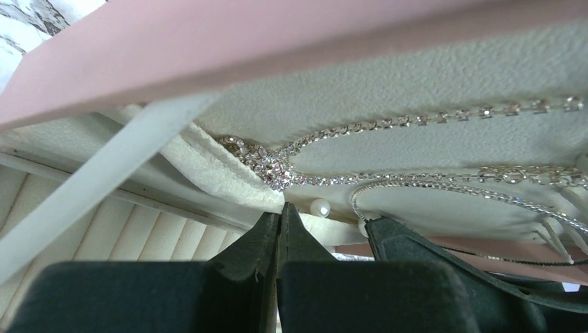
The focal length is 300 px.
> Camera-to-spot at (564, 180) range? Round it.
9 cm
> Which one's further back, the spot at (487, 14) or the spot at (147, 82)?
the spot at (147, 82)
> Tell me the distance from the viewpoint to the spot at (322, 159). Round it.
11 cm
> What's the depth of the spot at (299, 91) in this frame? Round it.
7 cm
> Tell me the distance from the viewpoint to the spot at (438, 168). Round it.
10 cm
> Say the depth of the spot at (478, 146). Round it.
9 cm
